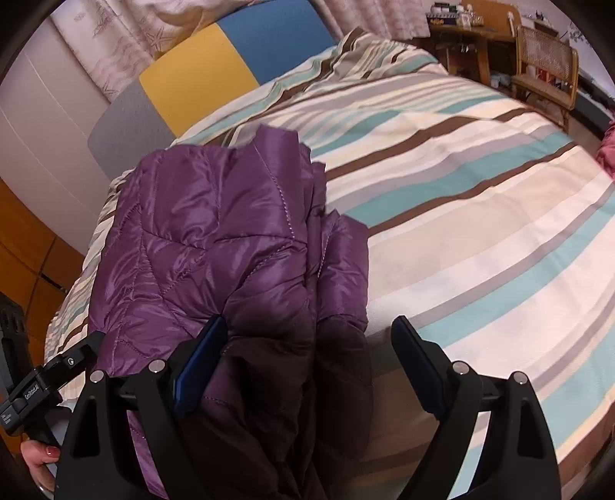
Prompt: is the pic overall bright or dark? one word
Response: Bright

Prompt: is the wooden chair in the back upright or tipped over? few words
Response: standing upright

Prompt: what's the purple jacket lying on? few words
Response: a bed with striped bedding

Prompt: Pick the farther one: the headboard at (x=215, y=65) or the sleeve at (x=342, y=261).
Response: headboard

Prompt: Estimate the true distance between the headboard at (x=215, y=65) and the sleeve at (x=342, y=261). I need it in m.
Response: 0.945

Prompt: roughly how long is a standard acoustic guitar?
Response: A standard full-size acoustic guitar is about 1 metre long.

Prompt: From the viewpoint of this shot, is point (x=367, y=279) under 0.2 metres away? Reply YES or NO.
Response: YES

